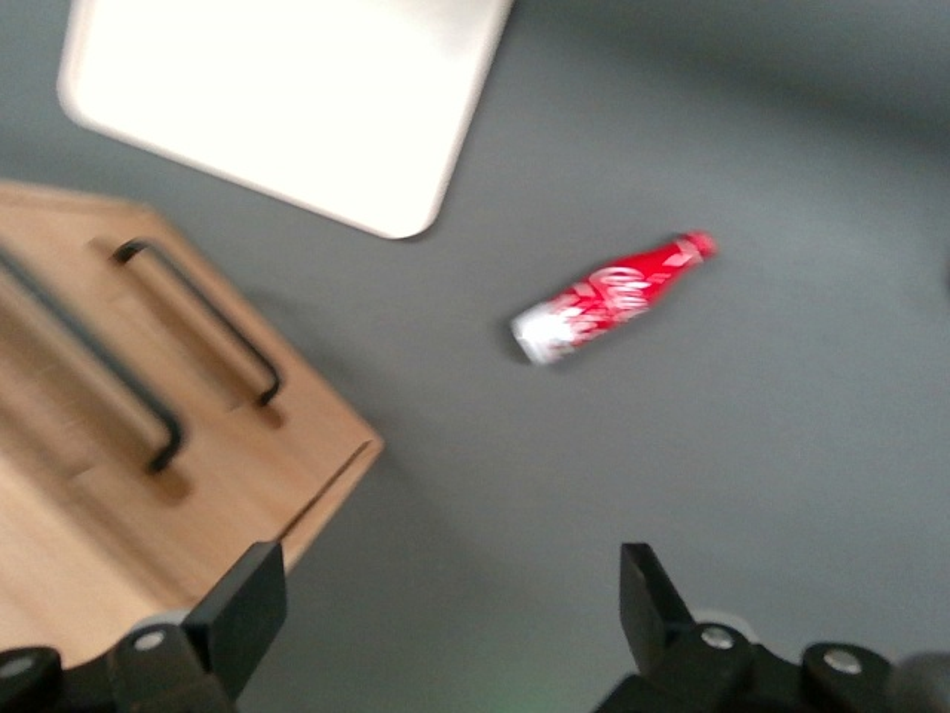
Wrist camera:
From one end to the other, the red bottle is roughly 20.2 centimetres.
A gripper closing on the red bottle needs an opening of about 5.5 centimetres.
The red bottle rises 4.1 centimetres from the work surface.
